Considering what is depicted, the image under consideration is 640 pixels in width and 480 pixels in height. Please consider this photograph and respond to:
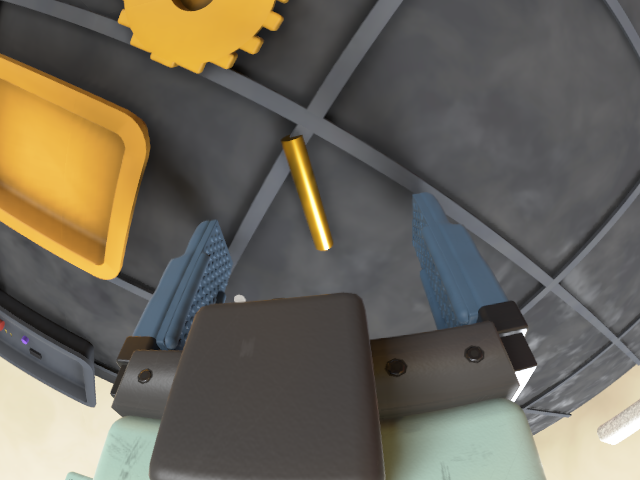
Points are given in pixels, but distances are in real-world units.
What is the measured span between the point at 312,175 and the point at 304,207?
16mm

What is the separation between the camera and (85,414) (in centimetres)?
127.5

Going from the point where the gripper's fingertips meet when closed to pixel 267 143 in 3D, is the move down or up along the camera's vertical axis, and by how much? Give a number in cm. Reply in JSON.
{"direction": "up", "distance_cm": 4.0}

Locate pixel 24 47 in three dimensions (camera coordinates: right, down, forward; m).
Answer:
(-0.157, -0.102, 0.103)

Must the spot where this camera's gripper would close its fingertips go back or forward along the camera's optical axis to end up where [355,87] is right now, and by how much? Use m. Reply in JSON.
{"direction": "back", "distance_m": 0.028}

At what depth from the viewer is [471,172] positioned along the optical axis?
15.3cm

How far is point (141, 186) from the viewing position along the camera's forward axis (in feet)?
0.512

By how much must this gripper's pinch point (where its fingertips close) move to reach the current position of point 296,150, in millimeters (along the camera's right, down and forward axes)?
(-8, -34, -21)

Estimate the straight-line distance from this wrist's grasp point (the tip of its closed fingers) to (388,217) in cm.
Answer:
3.9

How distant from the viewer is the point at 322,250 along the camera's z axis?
0.169m

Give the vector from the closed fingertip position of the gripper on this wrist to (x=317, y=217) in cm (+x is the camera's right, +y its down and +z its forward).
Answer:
(0.0, -0.6, -0.1)

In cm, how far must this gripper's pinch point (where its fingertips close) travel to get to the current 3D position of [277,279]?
5.1

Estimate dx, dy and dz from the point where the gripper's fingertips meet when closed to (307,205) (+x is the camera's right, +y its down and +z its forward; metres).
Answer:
(-0.004, -0.012, -0.005)

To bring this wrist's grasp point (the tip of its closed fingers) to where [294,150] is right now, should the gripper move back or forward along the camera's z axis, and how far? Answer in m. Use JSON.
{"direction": "back", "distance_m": 0.021}

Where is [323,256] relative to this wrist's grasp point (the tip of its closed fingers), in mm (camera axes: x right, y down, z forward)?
(4, 14, 25)

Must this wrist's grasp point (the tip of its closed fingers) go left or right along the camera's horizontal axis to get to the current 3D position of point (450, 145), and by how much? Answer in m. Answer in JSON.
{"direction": "right", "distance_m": 0.064}

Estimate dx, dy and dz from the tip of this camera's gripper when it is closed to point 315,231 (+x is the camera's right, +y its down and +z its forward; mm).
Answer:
(-1, 0, 4)

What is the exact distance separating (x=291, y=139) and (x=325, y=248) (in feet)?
0.194

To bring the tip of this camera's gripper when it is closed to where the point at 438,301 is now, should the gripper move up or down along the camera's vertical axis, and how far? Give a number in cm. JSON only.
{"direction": "down", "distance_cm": 2.8}
